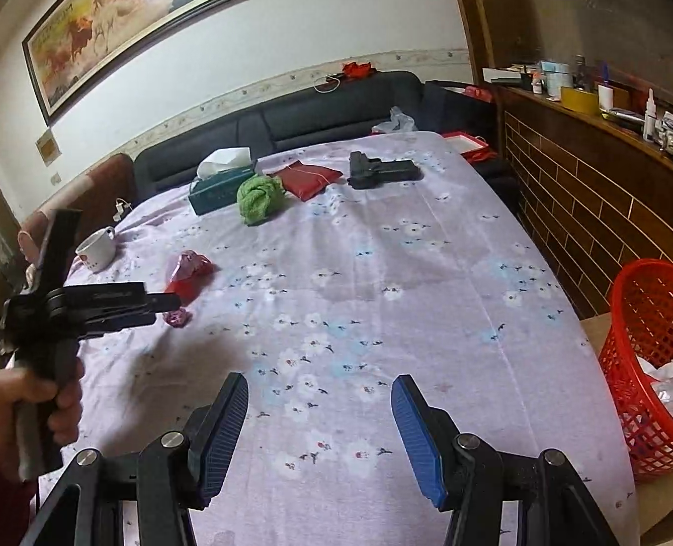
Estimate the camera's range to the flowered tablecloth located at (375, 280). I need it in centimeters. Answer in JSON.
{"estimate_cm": 30.6}
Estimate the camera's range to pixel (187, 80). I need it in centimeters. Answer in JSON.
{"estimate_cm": 148.6}
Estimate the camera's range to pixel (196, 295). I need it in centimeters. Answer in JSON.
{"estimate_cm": 35.5}
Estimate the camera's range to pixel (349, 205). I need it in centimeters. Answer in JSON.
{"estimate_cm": 43.8}
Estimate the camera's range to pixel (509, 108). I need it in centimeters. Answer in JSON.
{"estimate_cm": 90.8}
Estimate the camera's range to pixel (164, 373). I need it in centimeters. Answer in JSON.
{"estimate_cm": 26.2}
